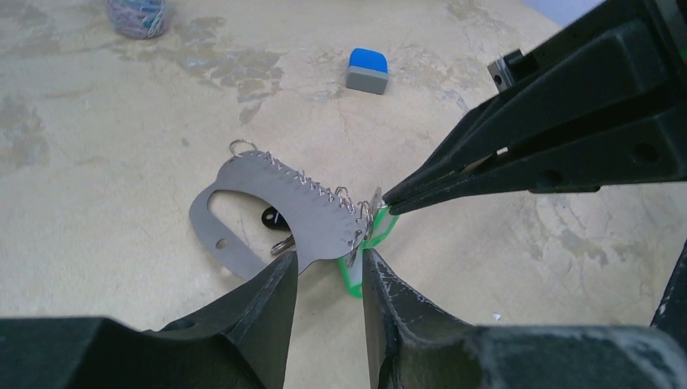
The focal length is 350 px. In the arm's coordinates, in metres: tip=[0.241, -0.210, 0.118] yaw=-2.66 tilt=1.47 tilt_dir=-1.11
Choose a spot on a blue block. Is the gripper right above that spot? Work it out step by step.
Blue block: pixel (365, 58)
Where the gripper would land: (305, 327)
Error right in the image ≈ 0.043 m
Error up in the image ≈ 0.278 m
Image right, in the arm's axes = (cos(yaw), sin(yaw)) = (cos(-2.66), sin(-2.66)) = (-0.886, -0.463)
Image up, in the arm's axes = (-sin(yaw), cos(yaw)) = (0.463, -0.886)
Move = error right × image right + error up × image up = 0.043 × (-0.886, -0.463) + 0.278 × (0.463, -0.886) = (0.091, -0.266) m
Goal = tip + move = (0.241, -0.210) + (0.091, -0.266) = (0.332, -0.476) m
Distance to move = √(0.091² + (-0.266)²) = 0.281 m
Lined up (within 0.02 m)? 0.281 ≥ 0.02, so no
